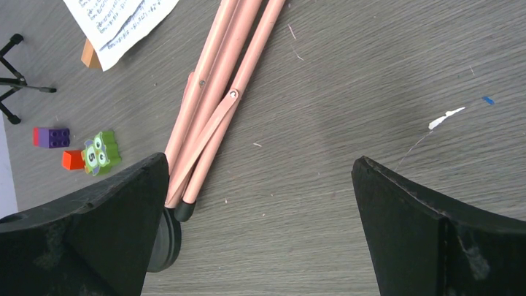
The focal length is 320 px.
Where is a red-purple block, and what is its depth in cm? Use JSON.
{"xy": [52, 138], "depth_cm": 51.1}
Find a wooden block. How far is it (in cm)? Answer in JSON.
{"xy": [88, 56], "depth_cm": 44.5}
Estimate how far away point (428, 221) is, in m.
0.081
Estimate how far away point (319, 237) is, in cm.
28.6
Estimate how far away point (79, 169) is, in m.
0.496
